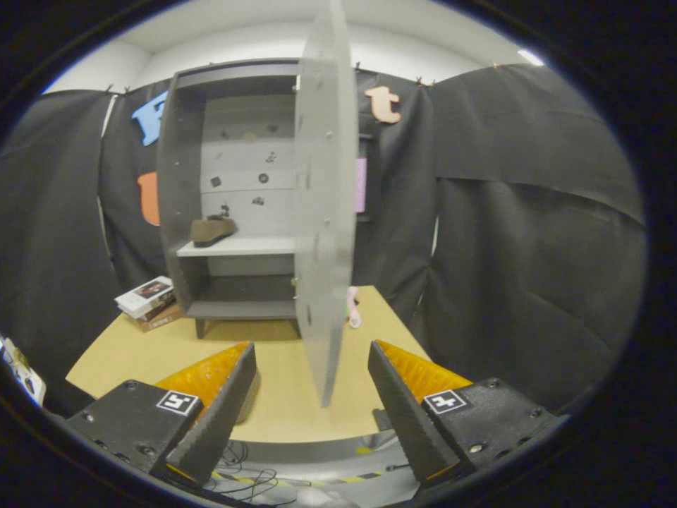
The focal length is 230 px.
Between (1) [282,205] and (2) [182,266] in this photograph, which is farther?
(1) [282,205]

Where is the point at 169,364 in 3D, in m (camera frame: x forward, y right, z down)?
(0.425, -0.458, 0.361)

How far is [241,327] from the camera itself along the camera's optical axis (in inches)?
26.80

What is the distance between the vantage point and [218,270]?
786 millimetres

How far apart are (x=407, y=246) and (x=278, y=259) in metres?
0.708

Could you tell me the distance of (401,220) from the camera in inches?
45.59

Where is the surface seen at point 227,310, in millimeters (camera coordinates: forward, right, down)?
(585, -318, 191)

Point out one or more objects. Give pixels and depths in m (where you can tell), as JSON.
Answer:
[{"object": "brown shoe", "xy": [213, 229], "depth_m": 0.591}, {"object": "grey shoe cabinet", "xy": [182, 183]}, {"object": "wooden table", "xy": [132, 353], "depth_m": 0.402}]

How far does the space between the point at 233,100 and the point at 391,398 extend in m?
0.963

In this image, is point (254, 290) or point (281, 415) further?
point (254, 290)

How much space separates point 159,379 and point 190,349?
0.562 ft

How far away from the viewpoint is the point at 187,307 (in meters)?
0.543

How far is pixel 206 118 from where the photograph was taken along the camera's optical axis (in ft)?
1.883

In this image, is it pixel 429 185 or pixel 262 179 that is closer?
pixel 262 179

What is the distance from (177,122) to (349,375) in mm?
937

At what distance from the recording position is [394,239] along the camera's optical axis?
1.186m

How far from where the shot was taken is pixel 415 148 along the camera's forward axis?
104.5 centimetres

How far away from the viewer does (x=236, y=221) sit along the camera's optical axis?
74.2 centimetres
